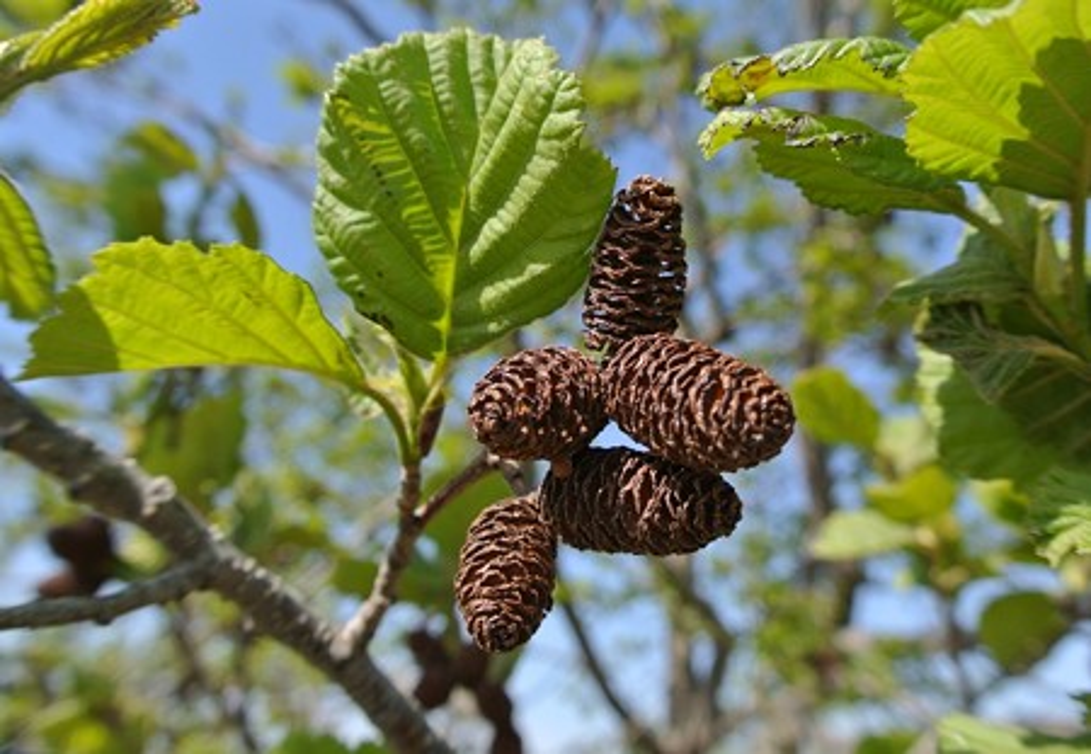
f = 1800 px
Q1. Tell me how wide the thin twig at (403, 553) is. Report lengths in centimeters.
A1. around 0.3 centimeters

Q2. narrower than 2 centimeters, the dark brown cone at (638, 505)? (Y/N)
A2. Y

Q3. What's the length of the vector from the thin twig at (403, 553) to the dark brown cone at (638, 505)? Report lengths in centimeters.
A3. around 4.6 centimeters

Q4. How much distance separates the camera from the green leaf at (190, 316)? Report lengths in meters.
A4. around 0.184 meters

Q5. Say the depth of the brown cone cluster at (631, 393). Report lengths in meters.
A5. around 0.162 meters

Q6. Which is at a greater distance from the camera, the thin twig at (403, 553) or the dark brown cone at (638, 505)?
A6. the thin twig

